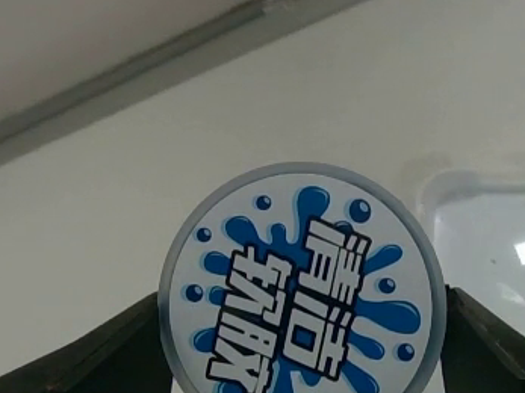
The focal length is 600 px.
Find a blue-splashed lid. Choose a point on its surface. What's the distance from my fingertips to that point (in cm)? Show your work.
Where the fingertips would meet: at (308, 304), depth ~ 14.9 cm
Blue-splashed lid: at (301, 286), depth ~ 12.9 cm
Ahead = object depth - fingertip depth = 12.9 - 14.9 = -2.0 cm
Right of the fingertips ~ -0.1 cm
Down from the fingertips ~ -0.6 cm
Total distance = sqrt(ahead**2 + right**2 + down**2) = sqrt((-2.0)**2 + (-0.1)**2 + (-0.6)**2) = 2.1 cm
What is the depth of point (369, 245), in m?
0.128
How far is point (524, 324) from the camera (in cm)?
28.9
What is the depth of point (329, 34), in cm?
36.6
